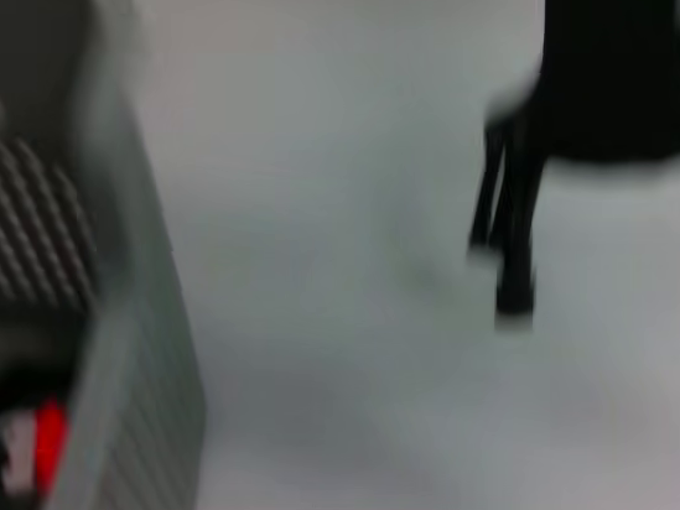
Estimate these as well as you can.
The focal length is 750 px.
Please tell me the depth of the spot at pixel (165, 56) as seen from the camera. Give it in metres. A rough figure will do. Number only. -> 0.47
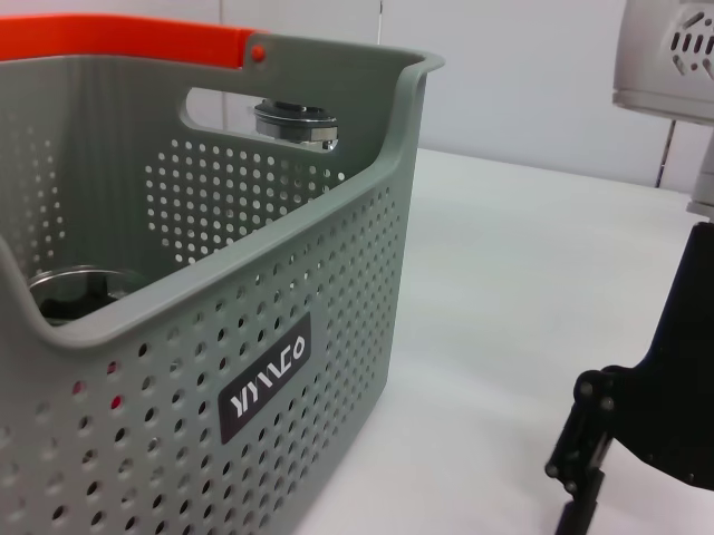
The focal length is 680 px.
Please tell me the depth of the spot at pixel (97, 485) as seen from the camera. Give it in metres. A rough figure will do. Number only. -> 0.17
